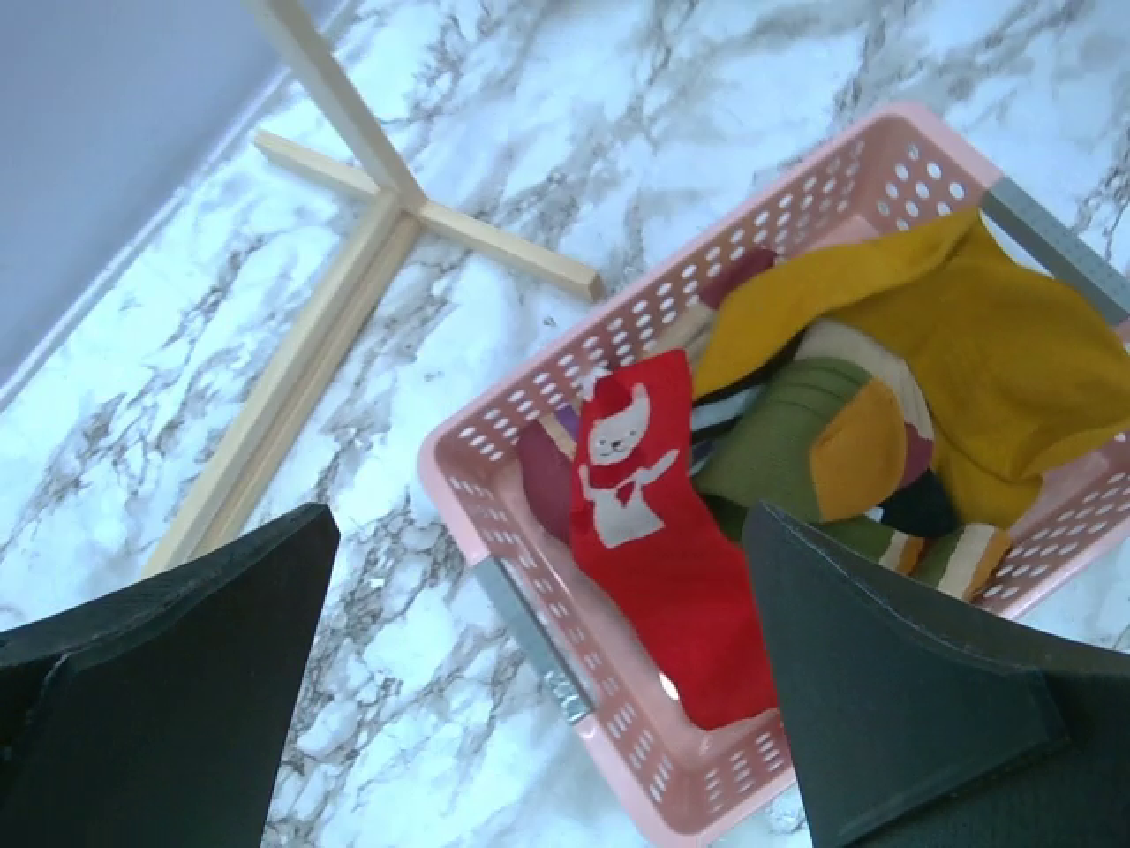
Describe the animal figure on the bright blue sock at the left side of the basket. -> The sock with the animal figure is red, not blue, and the figure is a pale, smiling animal with one arm raised.
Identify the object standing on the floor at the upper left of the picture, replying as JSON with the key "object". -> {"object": "wooden stand"}
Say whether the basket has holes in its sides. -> Yes, it does.
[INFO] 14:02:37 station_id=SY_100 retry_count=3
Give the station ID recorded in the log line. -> SY_100
Need to know how long the red cat-print sock seen at (662, 566) is before moving on. I need it in cm. Number only. -> 18.3
